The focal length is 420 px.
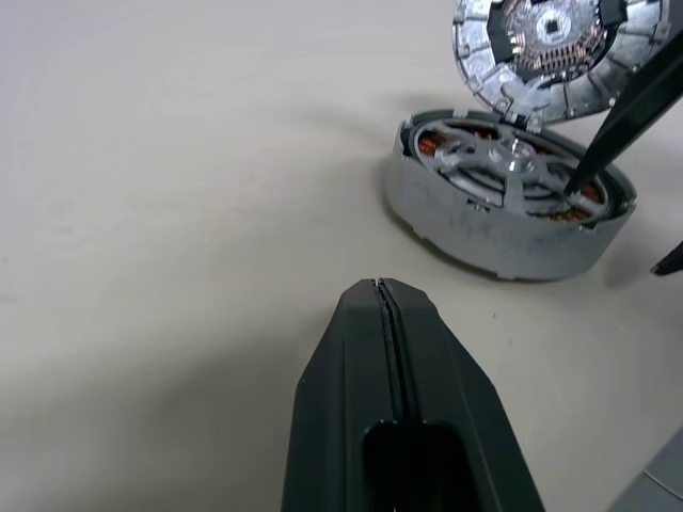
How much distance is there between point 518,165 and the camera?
0.16 meters

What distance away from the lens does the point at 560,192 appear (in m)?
0.16

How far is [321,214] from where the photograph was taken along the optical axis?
0.545 feet

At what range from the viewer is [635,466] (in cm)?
11.1

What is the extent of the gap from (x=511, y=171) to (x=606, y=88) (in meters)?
0.05

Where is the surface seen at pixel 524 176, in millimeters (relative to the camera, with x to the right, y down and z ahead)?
(70, -31, 160)

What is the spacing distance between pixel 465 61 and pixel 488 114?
2.5 centimetres

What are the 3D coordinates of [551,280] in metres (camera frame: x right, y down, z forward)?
(0.081, 0.009, 0.161)

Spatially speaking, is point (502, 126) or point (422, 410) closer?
point (422, 410)

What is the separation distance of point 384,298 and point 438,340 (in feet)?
0.05

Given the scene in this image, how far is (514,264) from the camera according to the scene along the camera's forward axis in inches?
5.85

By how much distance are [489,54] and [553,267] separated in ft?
0.31

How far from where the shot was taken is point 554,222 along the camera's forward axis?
0.14 m

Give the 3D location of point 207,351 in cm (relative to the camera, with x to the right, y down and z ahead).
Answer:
(-3.5, 2.5, 11.0)

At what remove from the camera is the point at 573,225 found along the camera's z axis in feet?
0.47

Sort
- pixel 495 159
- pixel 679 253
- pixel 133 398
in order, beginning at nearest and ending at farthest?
pixel 133 398 → pixel 679 253 → pixel 495 159

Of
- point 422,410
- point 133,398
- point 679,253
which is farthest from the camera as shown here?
point 679,253

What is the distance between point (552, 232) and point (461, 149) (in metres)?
0.05

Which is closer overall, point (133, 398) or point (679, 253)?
point (133, 398)

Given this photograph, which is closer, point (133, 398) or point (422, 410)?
point (422, 410)

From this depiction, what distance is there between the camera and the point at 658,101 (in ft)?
0.44

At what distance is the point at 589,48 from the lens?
163 mm

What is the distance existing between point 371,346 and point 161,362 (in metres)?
0.07
